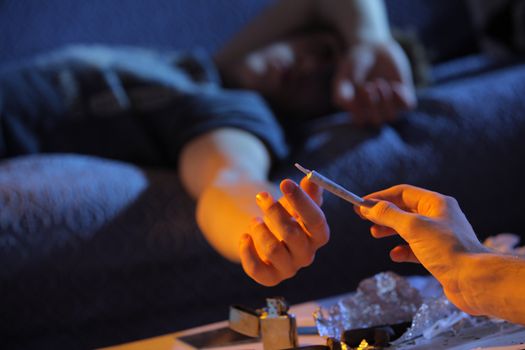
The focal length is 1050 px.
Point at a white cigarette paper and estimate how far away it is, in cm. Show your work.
Location: (333, 187)
Endpoints: (295, 165), (369, 205)
Apparent size = sqrt((369 - 295)**2 + (205 - 165)**2) = 84 px
Physical size ~ 7.0 cm
Depth = focal length * physical size / apparent size = 1050 * 7.0 / 84 = 87.5 cm
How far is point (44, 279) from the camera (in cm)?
126.3
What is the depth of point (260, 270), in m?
0.946
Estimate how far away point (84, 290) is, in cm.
128.4
